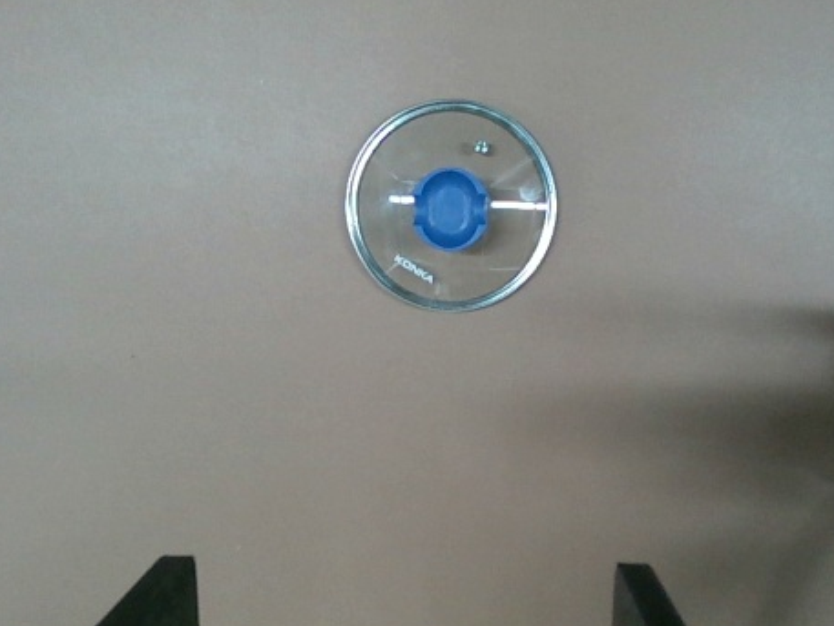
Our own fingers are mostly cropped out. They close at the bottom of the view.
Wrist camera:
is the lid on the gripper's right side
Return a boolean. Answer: True
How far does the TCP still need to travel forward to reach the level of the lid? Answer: Close to 0.377 metres.
